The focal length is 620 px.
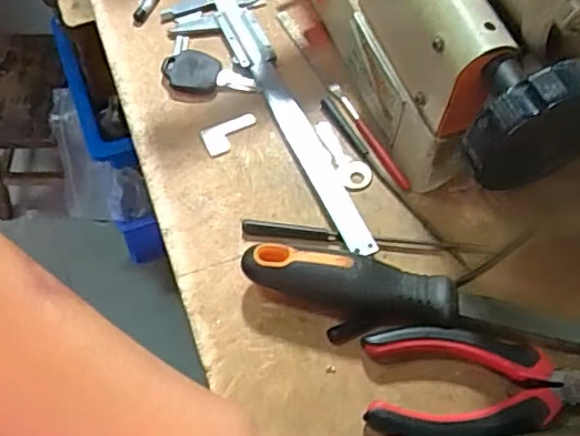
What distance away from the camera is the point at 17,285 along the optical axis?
0.717 feet

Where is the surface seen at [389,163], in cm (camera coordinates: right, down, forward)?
(5.9, -3.2, 36.6)

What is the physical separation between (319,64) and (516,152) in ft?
0.598

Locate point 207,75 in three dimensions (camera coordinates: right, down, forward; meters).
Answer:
(-0.052, -0.090, 0.394)

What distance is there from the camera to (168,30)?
0.421 m

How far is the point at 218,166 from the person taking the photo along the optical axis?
0.366 meters

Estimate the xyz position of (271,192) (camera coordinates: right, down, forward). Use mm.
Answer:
(-11, -15, 358)

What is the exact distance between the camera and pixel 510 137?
9.58 inches

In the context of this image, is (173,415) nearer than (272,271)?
Yes

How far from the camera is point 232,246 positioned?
13.36 inches

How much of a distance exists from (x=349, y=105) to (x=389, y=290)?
13.7 centimetres

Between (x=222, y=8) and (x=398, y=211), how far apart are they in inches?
7.37

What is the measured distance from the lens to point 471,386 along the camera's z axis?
30.6 cm

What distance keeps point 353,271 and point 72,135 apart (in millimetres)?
857

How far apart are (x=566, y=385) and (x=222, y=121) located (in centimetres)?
24.0

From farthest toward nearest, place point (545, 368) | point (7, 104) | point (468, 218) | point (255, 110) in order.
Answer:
point (7, 104) > point (255, 110) > point (468, 218) > point (545, 368)

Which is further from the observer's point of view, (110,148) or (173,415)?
(110,148)

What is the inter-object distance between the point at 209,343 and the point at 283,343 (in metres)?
0.038

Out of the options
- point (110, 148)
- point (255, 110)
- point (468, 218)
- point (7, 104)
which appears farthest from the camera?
point (7, 104)

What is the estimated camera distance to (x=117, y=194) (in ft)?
3.577

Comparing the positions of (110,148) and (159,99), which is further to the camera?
(110,148)

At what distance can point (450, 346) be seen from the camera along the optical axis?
0.302 metres

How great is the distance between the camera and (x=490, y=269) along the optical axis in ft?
1.114
